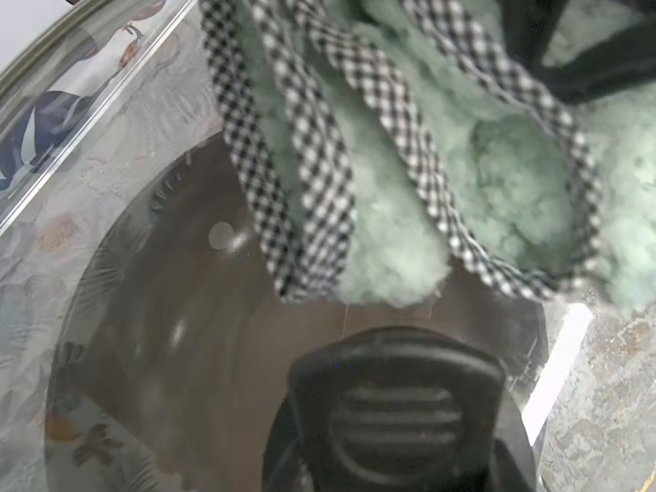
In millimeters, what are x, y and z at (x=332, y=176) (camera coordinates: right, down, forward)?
(1, -12, 81)

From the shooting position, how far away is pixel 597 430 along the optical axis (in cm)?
29.9

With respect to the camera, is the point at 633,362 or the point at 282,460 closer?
the point at 282,460

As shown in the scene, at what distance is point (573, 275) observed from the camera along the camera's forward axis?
0.082 m

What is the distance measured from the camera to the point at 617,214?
0.082 metres

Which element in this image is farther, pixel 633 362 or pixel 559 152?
pixel 633 362

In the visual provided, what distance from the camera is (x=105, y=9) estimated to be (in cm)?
15.2

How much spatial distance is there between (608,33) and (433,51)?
0.037 meters

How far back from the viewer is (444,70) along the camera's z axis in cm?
7.8

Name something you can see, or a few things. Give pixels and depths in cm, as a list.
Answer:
- bunched cloth (468, 152): 8.7 cm

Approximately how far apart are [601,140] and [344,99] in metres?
0.050

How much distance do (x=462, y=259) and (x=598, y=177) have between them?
0.030 metres

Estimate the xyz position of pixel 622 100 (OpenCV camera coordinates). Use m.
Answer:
(0.058, -0.027, 0.083)

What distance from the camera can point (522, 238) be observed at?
0.087m

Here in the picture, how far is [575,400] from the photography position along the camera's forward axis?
12.12 inches

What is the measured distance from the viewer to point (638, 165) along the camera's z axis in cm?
8.2

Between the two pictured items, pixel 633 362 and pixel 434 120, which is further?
pixel 633 362

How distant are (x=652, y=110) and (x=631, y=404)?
0.285 m
